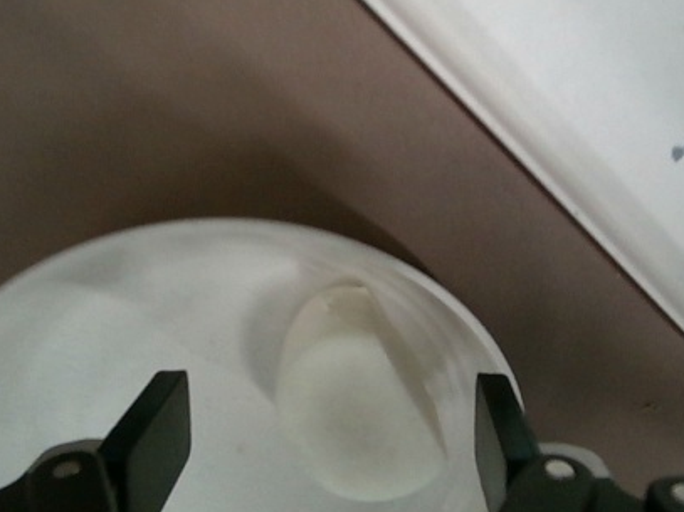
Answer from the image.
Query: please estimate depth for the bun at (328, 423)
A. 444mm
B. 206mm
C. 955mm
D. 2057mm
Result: B
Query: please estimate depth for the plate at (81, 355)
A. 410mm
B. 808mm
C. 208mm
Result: C
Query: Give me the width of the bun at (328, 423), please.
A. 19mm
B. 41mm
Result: B
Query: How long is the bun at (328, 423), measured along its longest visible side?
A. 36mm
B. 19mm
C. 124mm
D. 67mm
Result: D
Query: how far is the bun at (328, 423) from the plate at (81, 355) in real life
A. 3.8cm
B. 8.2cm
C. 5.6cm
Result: B
